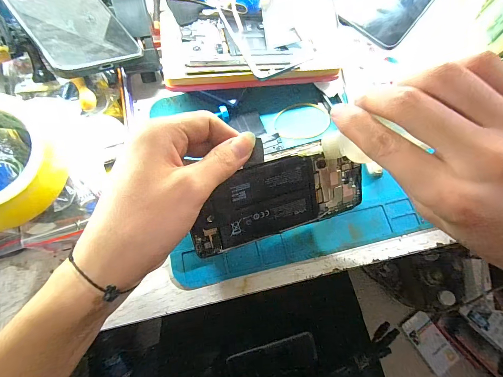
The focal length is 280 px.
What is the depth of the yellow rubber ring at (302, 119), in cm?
29.6
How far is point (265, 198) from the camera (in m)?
0.230
